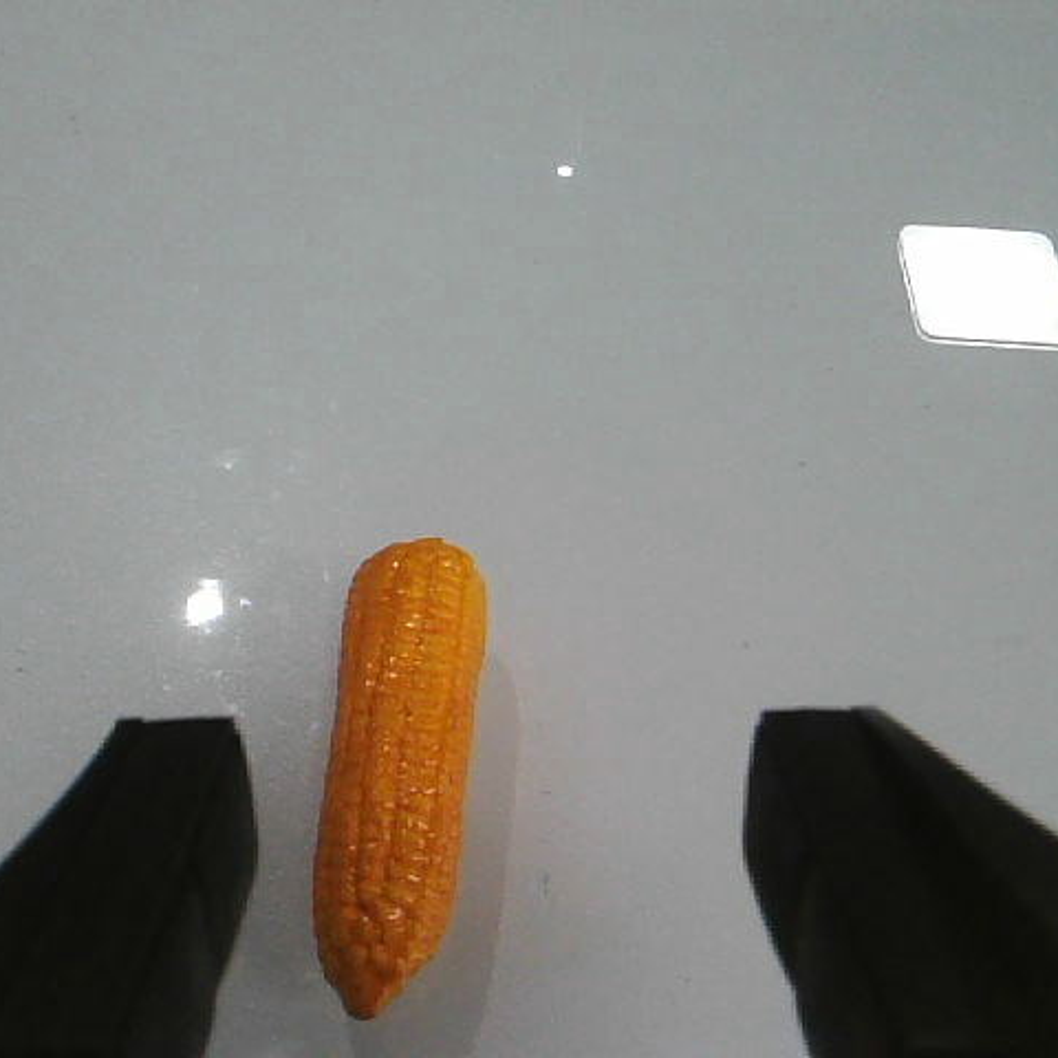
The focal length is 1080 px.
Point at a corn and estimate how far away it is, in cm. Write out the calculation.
Position in the image: (415, 627)
Edge pixels: (368, 1016), (426, 541)
Size in the image = sqrt((426 - 368)^2 + (1016 - 541)^2) = 479 px
Physical size: about 13.3 cm
Distance = focal length * physical size / size in the image = 1080 * 13.3 / 479 = 30.0 cm
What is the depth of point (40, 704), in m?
0.350
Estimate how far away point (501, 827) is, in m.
0.329
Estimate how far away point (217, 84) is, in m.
0.550
